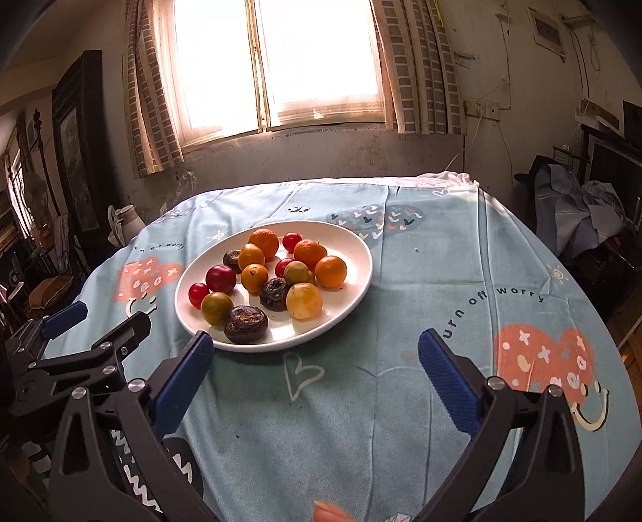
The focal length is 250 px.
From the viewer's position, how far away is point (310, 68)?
2.760ft

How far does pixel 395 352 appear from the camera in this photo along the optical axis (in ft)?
0.690

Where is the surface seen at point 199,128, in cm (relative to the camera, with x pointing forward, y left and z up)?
(105.5, 62.7, 70.2)

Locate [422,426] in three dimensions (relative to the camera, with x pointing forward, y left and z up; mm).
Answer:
(146, -80, -126)

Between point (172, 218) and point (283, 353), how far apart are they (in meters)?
0.565

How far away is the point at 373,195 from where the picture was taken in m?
0.522

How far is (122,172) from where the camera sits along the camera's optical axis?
45.35 inches

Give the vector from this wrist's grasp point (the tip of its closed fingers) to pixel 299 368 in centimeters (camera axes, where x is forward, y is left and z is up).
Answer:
(8.4, 1.9, -6.2)

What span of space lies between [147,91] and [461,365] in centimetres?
143.9

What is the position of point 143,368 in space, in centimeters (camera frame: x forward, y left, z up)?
(21.8, 20.6, -12.6)

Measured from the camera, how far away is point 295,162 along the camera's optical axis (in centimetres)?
107.9

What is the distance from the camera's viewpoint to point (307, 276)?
0.285m

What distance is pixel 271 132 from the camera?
100.9cm

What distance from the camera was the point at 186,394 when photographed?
6.8 cm

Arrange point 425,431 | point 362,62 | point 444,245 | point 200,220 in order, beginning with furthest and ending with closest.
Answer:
point 362,62, point 200,220, point 444,245, point 425,431

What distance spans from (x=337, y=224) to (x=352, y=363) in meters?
0.250

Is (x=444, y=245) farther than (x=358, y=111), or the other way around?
(x=358, y=111)

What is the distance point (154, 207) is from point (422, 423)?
161.7cm

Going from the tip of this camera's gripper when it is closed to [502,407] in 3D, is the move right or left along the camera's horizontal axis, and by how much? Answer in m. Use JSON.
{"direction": "right", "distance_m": 0.049}

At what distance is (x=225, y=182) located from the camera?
115.8cm

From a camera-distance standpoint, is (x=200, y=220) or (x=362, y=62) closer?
(x=200, y=220)

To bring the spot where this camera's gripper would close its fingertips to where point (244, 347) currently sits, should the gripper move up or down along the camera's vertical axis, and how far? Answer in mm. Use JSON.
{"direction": "down", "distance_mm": 38}

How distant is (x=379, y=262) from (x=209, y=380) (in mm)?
253

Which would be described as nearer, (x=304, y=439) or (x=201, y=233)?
(x=304, y=439)

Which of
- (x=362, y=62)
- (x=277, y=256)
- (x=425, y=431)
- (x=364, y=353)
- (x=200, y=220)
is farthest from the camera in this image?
(x=362, y=62)

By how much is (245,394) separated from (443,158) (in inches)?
45.96

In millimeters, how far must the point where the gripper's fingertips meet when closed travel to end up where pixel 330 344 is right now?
113
